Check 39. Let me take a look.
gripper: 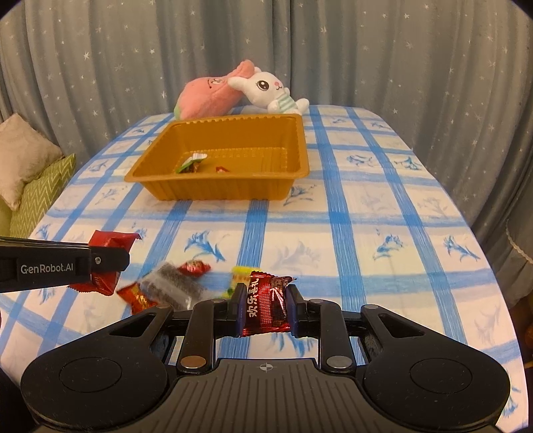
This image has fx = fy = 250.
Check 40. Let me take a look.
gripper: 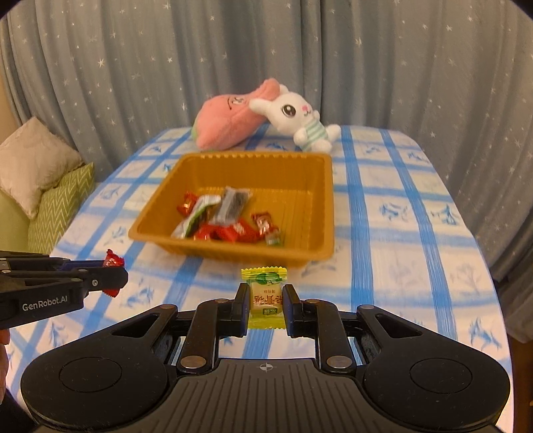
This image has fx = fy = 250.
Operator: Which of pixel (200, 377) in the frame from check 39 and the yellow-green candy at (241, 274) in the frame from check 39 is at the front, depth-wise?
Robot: pixel (200, 377) in the frame from check 39
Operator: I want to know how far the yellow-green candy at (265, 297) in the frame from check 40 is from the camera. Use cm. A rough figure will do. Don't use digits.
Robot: fourteen centimetres
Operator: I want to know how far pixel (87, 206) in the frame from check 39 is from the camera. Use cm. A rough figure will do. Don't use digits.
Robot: thirty-eight centimetres
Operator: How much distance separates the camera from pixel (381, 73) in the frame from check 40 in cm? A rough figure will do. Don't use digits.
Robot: fifty-seven centimetres
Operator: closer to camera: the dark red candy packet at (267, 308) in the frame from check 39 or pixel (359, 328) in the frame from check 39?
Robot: pixel (359, 328) in the frame from check 39
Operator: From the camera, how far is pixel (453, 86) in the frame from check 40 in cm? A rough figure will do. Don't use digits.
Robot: forty-nine centimetres
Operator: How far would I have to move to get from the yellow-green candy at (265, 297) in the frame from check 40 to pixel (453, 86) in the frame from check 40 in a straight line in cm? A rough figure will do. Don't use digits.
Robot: eighty-one centimetres
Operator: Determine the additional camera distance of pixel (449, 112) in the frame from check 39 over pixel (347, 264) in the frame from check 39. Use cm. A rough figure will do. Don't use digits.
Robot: forty-five centimetres
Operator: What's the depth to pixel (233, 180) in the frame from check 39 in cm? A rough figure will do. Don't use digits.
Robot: thirty-three centimetres
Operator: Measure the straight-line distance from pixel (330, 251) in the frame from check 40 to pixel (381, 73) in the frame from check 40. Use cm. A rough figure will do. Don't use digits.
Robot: sixty-three centimetres
